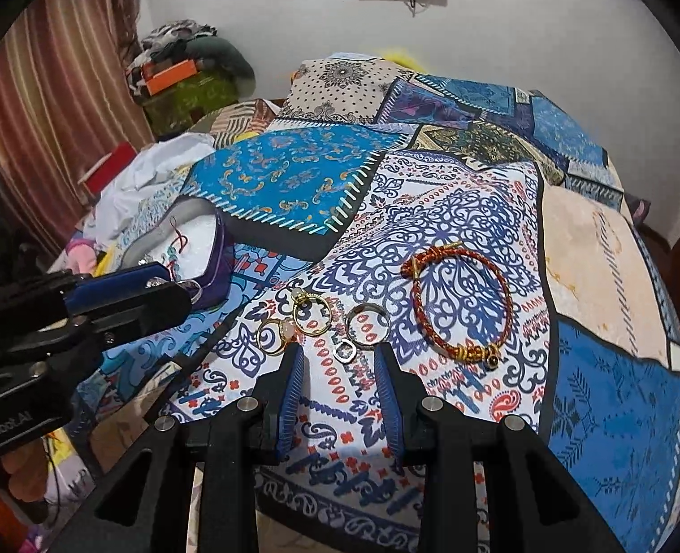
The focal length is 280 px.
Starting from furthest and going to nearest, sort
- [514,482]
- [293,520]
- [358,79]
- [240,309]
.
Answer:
[358,79] > [240,309] > [293,520] > [514,482]

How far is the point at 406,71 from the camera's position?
1.706ft

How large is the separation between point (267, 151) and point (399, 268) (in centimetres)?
25.0

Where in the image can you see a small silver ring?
(345, 349)

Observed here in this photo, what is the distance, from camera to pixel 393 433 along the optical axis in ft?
0.240

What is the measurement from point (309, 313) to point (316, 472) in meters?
0.077

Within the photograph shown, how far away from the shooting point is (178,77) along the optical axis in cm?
98.7

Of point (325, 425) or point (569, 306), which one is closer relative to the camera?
point (325, 425)

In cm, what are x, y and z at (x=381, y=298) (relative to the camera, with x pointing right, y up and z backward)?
(2.1, -1.1, -13.7)

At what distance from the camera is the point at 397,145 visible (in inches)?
13.65

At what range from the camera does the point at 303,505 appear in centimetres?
7.4

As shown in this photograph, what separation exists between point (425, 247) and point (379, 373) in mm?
77

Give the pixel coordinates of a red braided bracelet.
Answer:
[461, 310]

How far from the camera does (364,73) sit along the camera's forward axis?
1.593 feet

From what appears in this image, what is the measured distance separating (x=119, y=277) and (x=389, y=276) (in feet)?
0.450

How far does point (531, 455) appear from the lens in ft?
0.159

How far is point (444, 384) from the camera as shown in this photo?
11.0 cm

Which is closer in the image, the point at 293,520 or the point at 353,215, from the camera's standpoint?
the point at 293,520

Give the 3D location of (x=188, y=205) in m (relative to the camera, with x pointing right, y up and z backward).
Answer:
(-0.139, 0.066, -0.222)
